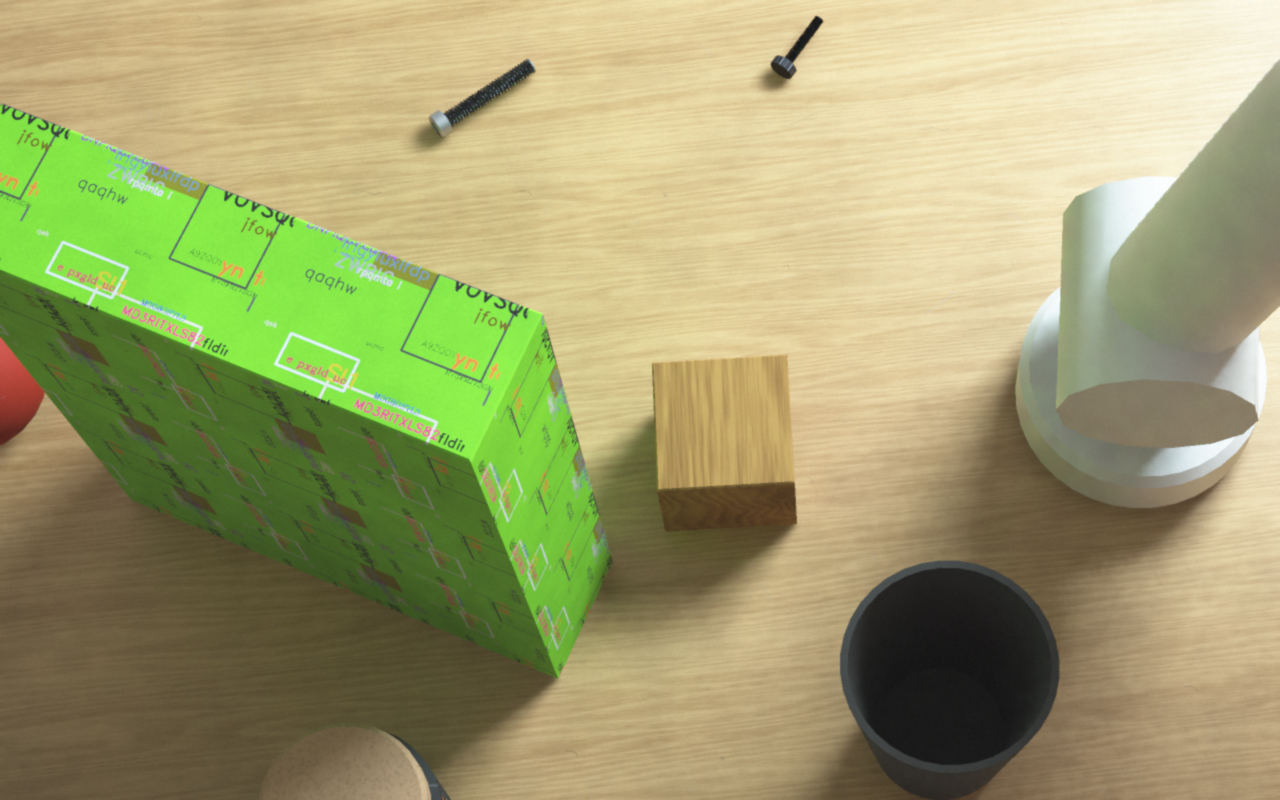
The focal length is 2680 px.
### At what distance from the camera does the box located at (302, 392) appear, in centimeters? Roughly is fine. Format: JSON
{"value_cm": 89}

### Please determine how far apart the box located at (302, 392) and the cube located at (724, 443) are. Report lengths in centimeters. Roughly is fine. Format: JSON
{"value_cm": 27}

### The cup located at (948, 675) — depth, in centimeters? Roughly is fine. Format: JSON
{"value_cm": 113}

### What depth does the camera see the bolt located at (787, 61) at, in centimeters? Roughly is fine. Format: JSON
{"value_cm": 123}

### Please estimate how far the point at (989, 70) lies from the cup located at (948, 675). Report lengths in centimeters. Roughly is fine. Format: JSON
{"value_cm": 29}

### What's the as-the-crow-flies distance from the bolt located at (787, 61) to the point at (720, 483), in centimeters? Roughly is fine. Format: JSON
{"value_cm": 23}

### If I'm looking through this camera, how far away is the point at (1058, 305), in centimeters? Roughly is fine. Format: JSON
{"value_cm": 115}

